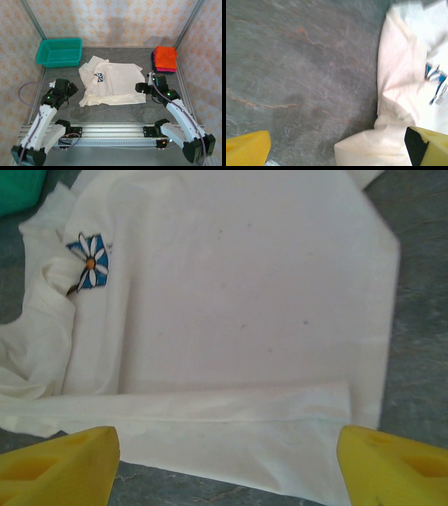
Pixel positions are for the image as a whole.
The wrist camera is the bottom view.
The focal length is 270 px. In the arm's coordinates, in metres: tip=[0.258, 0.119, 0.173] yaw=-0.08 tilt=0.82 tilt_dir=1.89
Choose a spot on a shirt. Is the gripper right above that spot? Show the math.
Shirt: at (231, 296)
Going straight down, the gripper lands at: (301, 425)
Gap right in the image ≈ -0.062 m
Gap up in the image ≈ 0.130 m
Image right, in the arm's axes = (cos(yaw), sin(yaw)) = (cos(-0.08), sin(-0.08)) = (0.997, -0.080)
Image up, in the arm's axes = (-sin(yaw), cos(yaw)) = (0.080, 0.997)
Move = gap right × image right + gap up × image up = -0.062 × (0.997, -0.080) + 0.130 × (0.080, 0.997) = (-0.051, 0.135) m
New position = tip + move = (0.258, 0.119) + (-0.051, 0.135) = (0.207, 0.254) m
Length of the move = √((-0.051)² + 0.135²) = 0.144 m
Lined up (within 0.02 m)? 0.144 ≥ 0.02, so no
